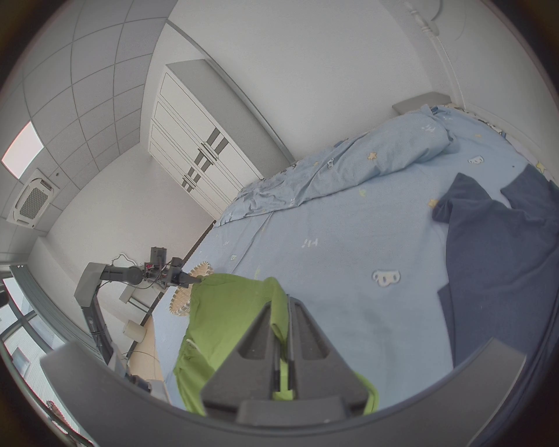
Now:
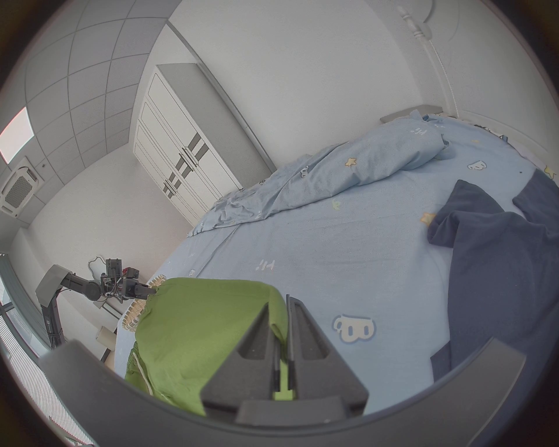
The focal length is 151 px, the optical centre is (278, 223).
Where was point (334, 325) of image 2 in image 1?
[373, 277]
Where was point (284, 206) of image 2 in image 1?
[316, 194]
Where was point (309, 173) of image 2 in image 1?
[335, 164]
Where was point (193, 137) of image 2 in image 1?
[212, 132]
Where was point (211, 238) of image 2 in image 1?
[244, 226]
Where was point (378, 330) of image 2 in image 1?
[402, 277]
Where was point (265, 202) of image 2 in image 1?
[297, 191]
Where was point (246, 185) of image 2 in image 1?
[267, 174]
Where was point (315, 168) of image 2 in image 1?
[340, 160]
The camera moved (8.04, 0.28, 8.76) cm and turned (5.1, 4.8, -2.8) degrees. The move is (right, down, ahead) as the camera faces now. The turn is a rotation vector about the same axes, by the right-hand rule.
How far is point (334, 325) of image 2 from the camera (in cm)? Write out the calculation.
In image 1: (373, 277)
Lens distortion: too large to triangulate
Depth by eye ≈ 16.3 cm
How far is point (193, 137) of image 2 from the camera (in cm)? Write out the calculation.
In image 1: (212, 132)
Lens distortion: too large to triangulate
Depth by eye ≈ 111.8 cm
